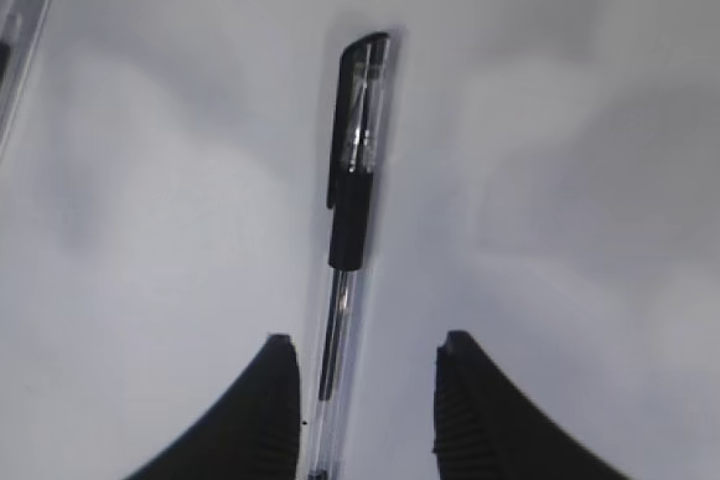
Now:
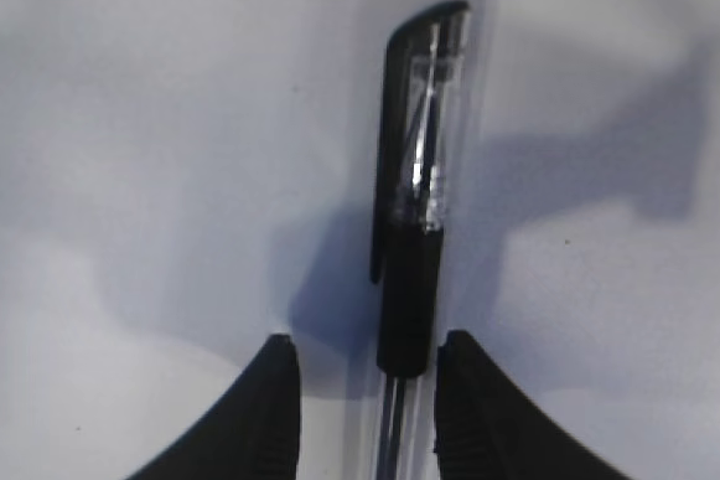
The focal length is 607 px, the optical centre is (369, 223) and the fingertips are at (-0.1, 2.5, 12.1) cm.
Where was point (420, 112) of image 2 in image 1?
[359, 97]
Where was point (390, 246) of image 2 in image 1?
[339, 184]
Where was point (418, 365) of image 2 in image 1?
[356, 263]
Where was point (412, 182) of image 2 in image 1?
[353, 140]
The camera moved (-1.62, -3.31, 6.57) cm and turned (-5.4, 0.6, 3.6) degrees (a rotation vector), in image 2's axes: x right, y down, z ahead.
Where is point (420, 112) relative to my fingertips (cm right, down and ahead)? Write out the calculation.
In image 1: (359, 97)
Lens distortion: small
Corrected for the turn = (359, 97) rotated by (5.4, -0.6, -3.6) degrees = (342, 37)
Disparity in x = 342 - 420 = -78 px
Pixels from centre = 342 - 369 = -27 px
Depth = (focal length * move right - pixels from centre * move ahead) / disparity = (607 * (-1.62) - (-27) * 6.57) / (-78) = (-983.34 - (-177.39)) / (-78) = -805.95 / (-78) = 10.3 cm
Right of the camera = (x - centre x) * depth / focal length = (420 - 369) * 10.3 / 607 = 0.9 cm
Down from the camera = (y - centre y) * depth / focal length = (112 - 223) * 10.3 / 607 = -1.9 cm
From the fingertips = (right, down, depth) - fingertips = (0.9, -1.9, 10.3) - (-0.1, 2.5, 12.1) = (1.0, -4.4, -1.8) cm
Would closing now pinch that exact spot? no
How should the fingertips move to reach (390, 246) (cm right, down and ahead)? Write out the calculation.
In image 1: (339, 184)
Lens distortion: small
Corrected for the turn = (339, 184) rotated by (5.4, -0.6, -3.6) degrees = (328, 128)
Disparity in y = 128 - 246 = -118 px
Pixels from centre = 128 - 223 = -95 px
Depth = (focal length * move down - pixels from centre * move ahead) / disparity = (607 * (-3.31) - (-95) * 6.57) / (-118) = (-2009.17 - (-624.15)) / (-118) = -1385.02 / (-118) = 11.7 cm
Right of the camera = (x - centre x) * depth / focal length = (390 - 369) * 11.7 / 607 = 0.4 cm
Down from the camera = (y - centre y) * depth / focal length = (246 - 223) * 11.7 / 607 = 0.4 cm
From the fingertips = (right, down, depth) - fingertips = (0.4, 0.4, 11.7) - (-0.1, 2.5, 12.1) = (0.5, -2.1, -0.4) cm
Would closing now pinch that exact spot? no
